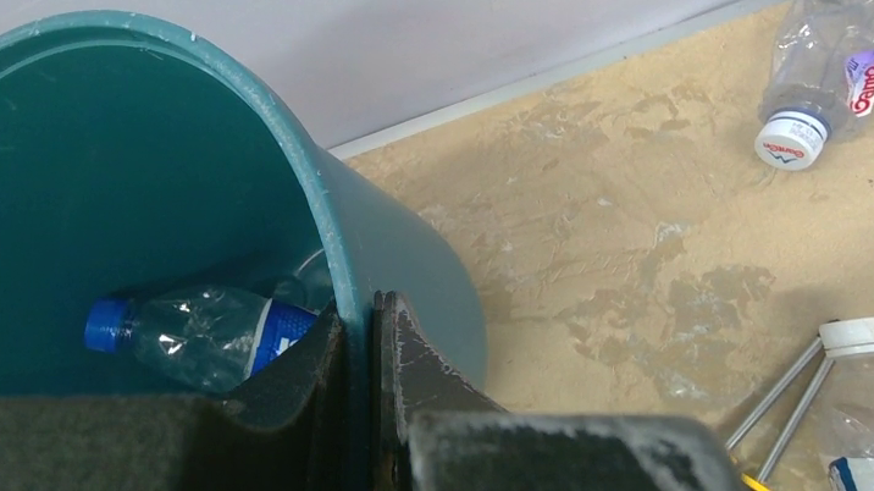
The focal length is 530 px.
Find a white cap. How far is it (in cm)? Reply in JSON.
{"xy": [792, 136], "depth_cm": 30.1}
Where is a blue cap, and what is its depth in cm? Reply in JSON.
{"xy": [105, 319], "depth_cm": 24.2}
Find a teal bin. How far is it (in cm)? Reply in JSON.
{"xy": [99, 166], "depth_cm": 21.9}
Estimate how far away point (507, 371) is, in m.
0.37
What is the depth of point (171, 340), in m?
0.24
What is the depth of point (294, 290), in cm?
29.1
